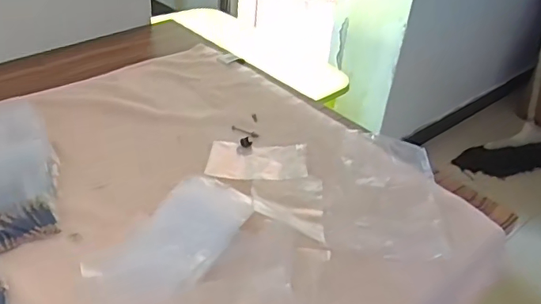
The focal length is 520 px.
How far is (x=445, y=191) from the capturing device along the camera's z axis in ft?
2.040

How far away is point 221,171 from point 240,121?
119 millimetres

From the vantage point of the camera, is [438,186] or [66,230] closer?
[66,230]

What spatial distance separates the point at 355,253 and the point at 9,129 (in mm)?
418

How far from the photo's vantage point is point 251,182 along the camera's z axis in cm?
60.8

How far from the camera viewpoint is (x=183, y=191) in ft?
1.809

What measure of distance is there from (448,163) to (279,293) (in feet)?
5.993

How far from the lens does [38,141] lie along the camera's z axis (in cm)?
60.1

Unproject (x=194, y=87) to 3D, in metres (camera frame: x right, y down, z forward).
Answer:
(-0.115, -0.098, 0.788)

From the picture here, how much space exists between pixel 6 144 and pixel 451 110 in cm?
199.0

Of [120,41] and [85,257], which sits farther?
[120,41]

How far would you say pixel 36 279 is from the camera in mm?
473

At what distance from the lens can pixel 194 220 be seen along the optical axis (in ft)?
1.724

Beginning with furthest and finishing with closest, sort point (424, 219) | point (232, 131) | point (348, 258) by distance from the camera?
1. point (232, 131)
2. point (424, 219)
3. point (348, 258)

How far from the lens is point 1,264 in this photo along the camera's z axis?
48.1 centimetres

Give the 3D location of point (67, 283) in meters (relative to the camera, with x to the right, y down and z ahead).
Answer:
(-0.184, 0.119, 0.470)

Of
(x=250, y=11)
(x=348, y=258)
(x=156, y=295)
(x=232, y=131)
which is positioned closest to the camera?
(x=156, y=295)

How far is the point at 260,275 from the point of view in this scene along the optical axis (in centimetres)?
48.7

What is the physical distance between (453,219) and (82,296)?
1.240 feet

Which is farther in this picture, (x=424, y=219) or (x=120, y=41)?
(x=120, y=41)

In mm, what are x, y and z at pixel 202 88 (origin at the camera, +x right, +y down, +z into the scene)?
(-103, -96, 788)

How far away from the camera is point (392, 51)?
1.687 m

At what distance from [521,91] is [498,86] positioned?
100 mm
